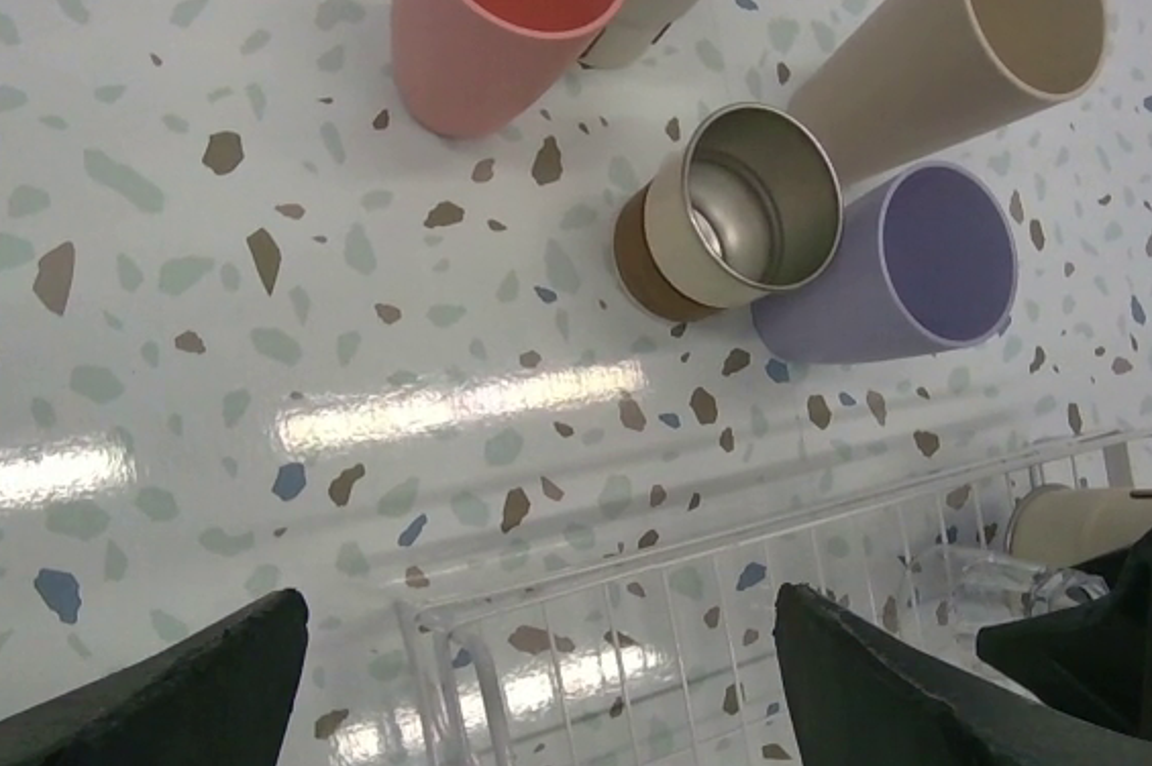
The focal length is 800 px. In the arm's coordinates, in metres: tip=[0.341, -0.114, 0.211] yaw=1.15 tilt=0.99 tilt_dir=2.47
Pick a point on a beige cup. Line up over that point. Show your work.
Beige cup: at (969, 51)
Going straight down, the gripper lands at: (387, 567)
Gap right in the image ≈ 0.203 m
Gap up in the image ≈ 0.207 m
Image right, in the arm's axes = (cos(yaw), sin(yaw)) = (cos(1.15), sin(1.15)) = (0.408, 0.913)
Image up, in the arm's axes = (-sin(yaw), cos(yaw)) = (-0.913, 0.408)
Move = gap right · image right + gap up · image up = 0.203 · (0.408, 0.913) + 0.207 · (-0.913, 0.408) = (-0.106, 0.270) m
Goal = tip + move = (0.341, -0.114) + (-0.106, 0.270) = (0.235, 0.156) m
Length of the move = √((-0.106)² + 0.270²) = 0.290 m
Lined up before the move (within 0.02 m)? 0.290 ≥ 0.02, so no
